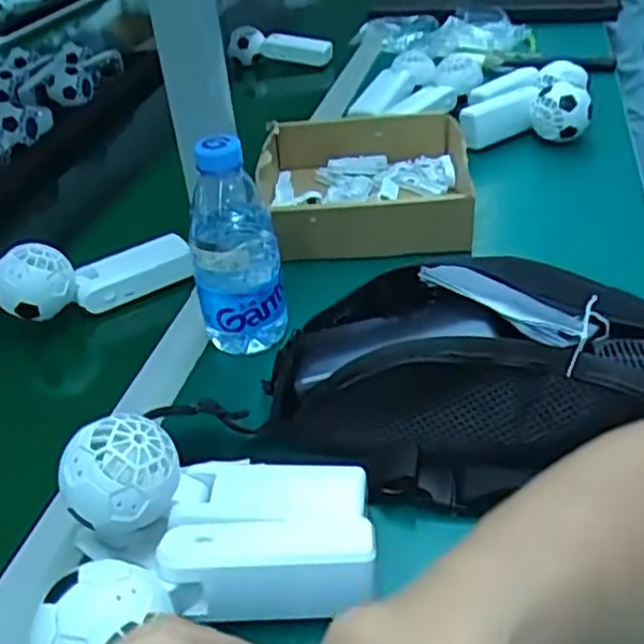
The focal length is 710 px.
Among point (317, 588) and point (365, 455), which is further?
point (365, 455)

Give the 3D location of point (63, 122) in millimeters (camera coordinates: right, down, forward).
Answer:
(-387, -299, 1042)

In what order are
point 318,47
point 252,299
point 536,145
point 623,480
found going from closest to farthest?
point 623,480 < point 252,299 < point 536,145 < point 318,47

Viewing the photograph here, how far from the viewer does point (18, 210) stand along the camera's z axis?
89.4 centimetres

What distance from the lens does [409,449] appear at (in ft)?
1.377

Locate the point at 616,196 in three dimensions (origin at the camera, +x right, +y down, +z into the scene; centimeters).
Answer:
(34.5, -14.7, 83.4)

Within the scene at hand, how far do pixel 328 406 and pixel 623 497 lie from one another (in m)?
0.195

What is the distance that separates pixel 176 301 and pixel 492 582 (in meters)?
0.446

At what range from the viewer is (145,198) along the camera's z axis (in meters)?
1.217

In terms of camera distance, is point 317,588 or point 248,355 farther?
point 248,355

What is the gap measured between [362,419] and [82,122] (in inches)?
33.80

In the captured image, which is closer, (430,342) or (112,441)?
(112,441)

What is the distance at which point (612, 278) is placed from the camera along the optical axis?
2.722 feet

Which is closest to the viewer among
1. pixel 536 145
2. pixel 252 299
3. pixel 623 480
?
pixel 623 480

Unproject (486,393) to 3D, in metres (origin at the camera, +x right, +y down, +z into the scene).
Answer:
(0.096, 0.041, 0.417)

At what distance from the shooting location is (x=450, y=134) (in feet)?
2.533

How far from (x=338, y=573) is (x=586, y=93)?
0.651m

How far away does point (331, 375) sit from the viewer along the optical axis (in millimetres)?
431

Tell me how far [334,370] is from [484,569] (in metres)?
0.200

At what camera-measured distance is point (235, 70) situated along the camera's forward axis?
3.832 ft

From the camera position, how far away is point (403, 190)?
72.0 cm

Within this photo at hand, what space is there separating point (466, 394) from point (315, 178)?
0.403 metres

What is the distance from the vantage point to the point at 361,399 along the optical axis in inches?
16.79
